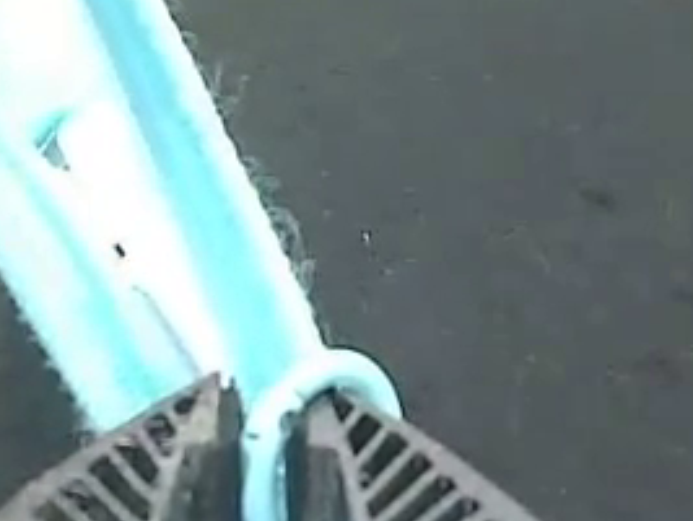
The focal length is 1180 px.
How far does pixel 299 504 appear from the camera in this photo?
5.11 inches

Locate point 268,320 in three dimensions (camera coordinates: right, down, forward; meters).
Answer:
(-0.010, 0.007, 0.146)

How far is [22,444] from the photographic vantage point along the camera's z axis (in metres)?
0.299

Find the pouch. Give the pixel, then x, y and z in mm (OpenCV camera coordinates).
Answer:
(22,66), at (-40, -24, 145)

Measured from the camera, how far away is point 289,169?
1.159 feet

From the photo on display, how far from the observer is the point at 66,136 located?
148 millimetres

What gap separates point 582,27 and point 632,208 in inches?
2.89

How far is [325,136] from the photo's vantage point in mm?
364

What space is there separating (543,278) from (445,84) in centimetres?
7.4

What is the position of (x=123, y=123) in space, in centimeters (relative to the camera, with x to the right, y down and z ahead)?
(-2.8, -1.7, 14.8)

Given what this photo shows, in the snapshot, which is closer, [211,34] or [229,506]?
[229,506]

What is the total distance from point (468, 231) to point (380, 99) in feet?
0.174

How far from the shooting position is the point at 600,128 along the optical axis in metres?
0.388

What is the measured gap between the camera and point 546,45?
400 mm

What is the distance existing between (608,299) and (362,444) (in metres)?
0.243

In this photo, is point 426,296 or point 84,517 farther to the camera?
point 426,296

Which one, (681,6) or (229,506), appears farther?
(681,6)

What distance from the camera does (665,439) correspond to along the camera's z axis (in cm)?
33.8
